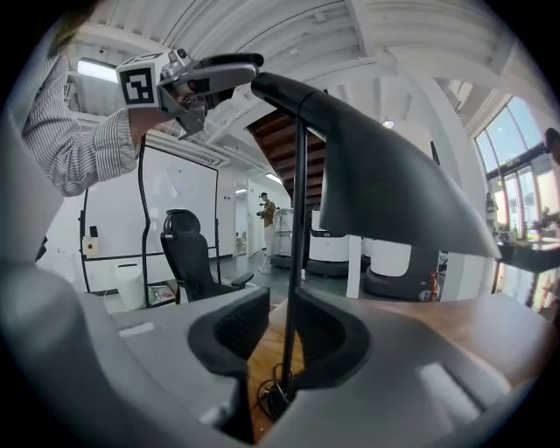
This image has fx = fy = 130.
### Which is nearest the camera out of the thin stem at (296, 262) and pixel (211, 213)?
The thin stem at (296, 262)

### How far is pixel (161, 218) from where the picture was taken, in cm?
88.3 centimetres

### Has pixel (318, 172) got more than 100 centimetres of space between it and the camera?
Yes

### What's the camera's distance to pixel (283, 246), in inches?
90.8 inches

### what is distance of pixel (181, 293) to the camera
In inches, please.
27.8 inches

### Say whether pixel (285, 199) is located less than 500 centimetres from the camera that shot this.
Yes

